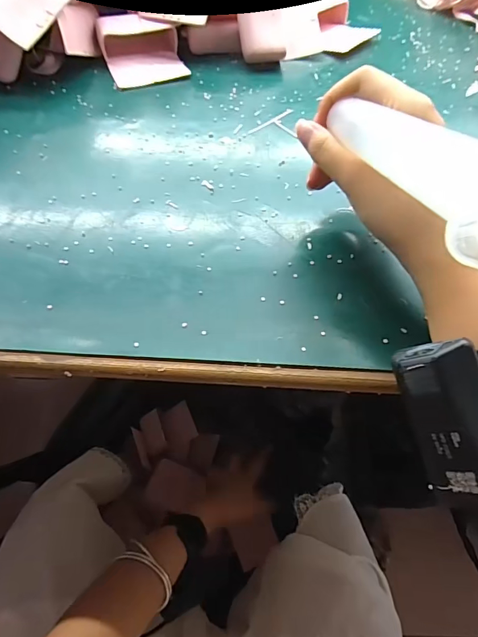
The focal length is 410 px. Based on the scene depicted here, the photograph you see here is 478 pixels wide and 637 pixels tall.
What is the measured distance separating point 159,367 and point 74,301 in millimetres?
69

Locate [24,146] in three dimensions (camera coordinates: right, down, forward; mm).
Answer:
(-169, -136, 324)

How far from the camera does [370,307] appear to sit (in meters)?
0.252

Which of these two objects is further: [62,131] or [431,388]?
[62,131]

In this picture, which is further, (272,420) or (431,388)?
(272,420)

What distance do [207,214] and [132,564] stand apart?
322 mm

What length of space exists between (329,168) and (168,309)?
0.404 ft

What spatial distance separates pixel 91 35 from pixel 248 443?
0.597 m

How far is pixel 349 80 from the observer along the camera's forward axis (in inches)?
9.09

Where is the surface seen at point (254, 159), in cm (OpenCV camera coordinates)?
(1.2, -12.7, 32.9)

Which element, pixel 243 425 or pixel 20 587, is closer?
pixel 20 587

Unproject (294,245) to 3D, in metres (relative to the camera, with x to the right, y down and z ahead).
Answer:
(0.038, -0.049, 0.279)

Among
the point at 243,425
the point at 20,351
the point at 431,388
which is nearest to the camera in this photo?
the point at 431,388

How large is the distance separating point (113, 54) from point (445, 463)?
431 millimetres

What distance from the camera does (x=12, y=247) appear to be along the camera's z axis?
267 mm

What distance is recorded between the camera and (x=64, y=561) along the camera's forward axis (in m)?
0.411

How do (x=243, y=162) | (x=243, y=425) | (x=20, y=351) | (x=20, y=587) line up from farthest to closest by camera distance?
(x=243, y=425)
(x=20, y=587)
(x=243, y=162)
(x=20, y=351)

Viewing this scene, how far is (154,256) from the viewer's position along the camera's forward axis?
10.55 inches

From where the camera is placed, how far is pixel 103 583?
1.165 feet

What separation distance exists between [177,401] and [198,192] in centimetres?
50.8

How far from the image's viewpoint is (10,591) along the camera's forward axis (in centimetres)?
38.4

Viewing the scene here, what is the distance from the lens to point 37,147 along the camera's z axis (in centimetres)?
32.4

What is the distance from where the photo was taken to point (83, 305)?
0.805 feet
